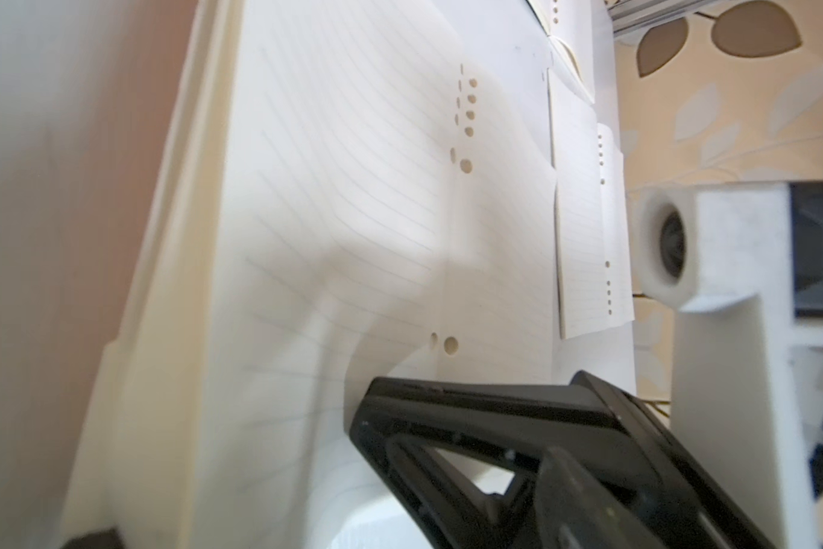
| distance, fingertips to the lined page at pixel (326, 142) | 0.082 m. |
